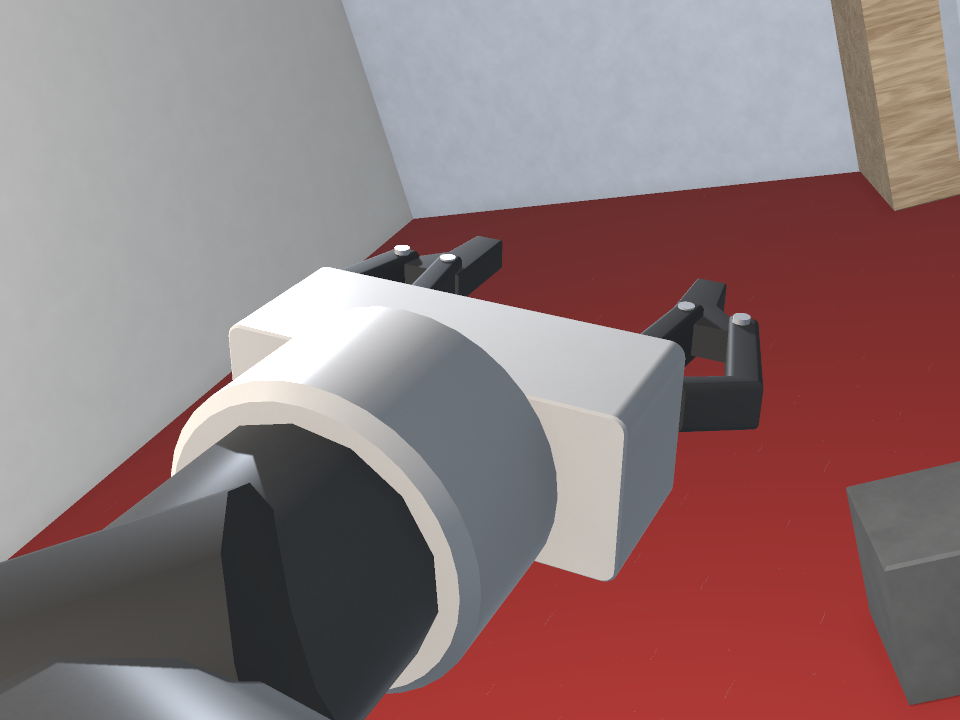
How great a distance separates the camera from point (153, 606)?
0.542 feet

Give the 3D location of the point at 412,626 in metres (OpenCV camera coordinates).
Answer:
(-0.012, 0.049, 0.229)

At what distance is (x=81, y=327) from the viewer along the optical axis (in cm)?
279.4

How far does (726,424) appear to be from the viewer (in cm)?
30.1

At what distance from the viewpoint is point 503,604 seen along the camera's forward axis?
1.98 metres

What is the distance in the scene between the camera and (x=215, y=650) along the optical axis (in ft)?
0.52

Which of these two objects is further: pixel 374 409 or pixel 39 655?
pixel 374 409

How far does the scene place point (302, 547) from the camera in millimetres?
210

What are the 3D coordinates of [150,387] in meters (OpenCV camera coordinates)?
(-0.780, 0.065, 2.964)

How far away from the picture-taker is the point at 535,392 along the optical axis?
26.2cm

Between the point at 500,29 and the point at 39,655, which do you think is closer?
the point at 39,655

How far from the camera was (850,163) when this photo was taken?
3.19 meters

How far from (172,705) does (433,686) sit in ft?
5.78

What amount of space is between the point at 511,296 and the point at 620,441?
2863 mm

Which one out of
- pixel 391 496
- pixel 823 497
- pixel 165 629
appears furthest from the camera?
pixel 823 497

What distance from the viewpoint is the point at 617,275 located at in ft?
9.97

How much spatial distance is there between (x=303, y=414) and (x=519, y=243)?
3228 mm

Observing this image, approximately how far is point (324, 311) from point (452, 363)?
58 mm

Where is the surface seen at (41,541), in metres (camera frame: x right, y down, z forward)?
(-0.926, 0.383, 2.642)

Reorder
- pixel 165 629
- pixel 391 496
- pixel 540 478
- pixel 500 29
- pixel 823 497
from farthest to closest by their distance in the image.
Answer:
pixel 500 29
pixel 823 497
pixel 540 478
pixel 391 496
pixel 165 629

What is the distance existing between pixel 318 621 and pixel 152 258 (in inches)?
113.82

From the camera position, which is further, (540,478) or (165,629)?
(540,478)

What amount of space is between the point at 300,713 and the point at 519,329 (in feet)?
0.51
